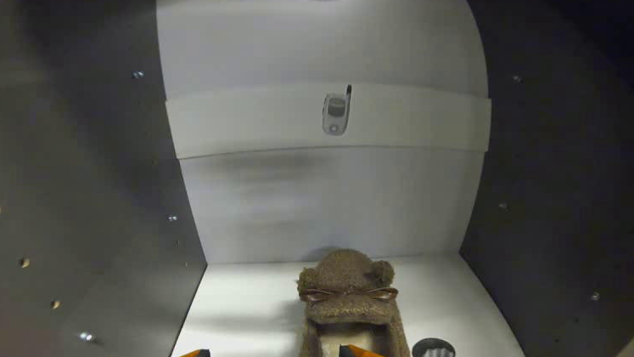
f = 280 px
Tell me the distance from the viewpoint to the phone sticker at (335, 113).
27.0 cm
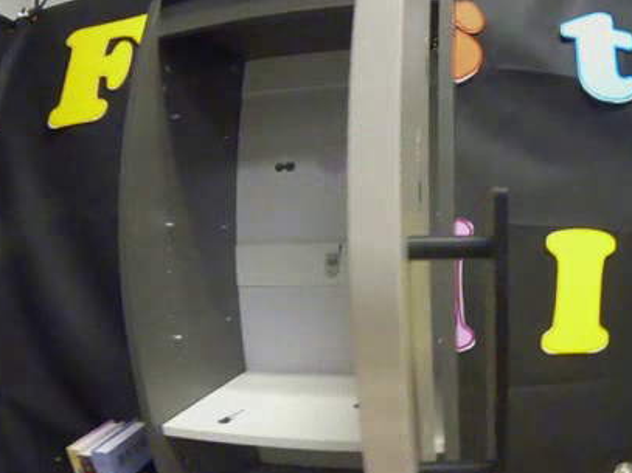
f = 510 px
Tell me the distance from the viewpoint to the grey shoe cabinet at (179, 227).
67.2 cm
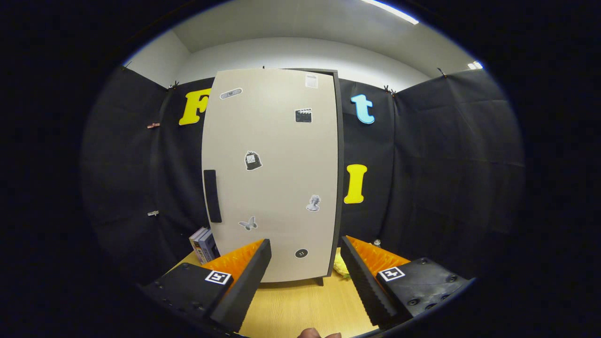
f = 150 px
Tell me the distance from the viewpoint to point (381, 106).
89.6 cm
